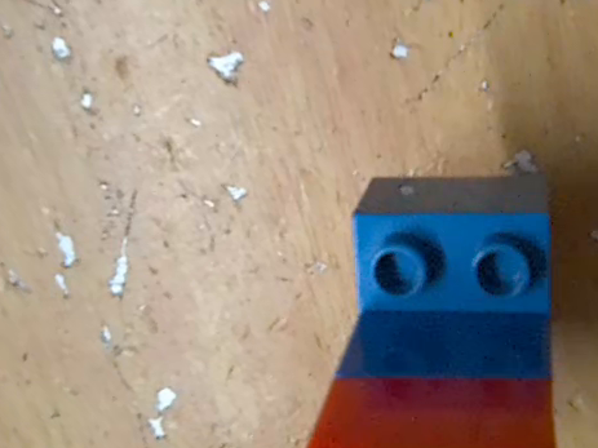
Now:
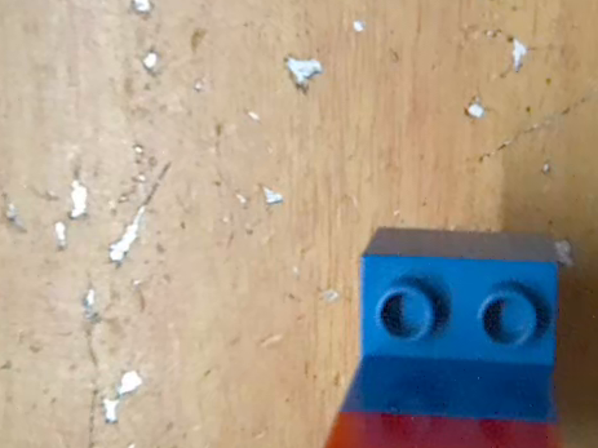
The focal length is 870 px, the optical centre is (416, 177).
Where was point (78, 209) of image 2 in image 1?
[69, 257]
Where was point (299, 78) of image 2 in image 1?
[225, 73]
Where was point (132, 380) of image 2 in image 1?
[167, 395]
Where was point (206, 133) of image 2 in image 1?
[158, 152]
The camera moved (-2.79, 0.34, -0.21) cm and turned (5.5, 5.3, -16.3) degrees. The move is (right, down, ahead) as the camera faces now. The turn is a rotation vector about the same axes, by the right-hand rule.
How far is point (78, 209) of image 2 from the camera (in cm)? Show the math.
In image 1: (69, 257)
Lens distortion: small
Corrected for the turn = (69, 257) rotated by (-5.5, -5.3, 16.3) degrees = (-52, 228)
Shift in x = -52 - 78 = -130 px
Pixels from centre = -52 - 416 = -468 px
Depth = (focal length · move right - pixels from centre · move ahead) / shift = (870 · (-2.79) - (-468) · (-0.21)) / (-130) = (-2427.3 - 98.28) / (-130) = -2525.58 / (-130) = 19.4 cm
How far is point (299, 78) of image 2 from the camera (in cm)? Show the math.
In image 1: (225, 73)
Lens distortion: small, but non-square pixels can throw off triangulation
Estimated depth ≈ 18.7 cm
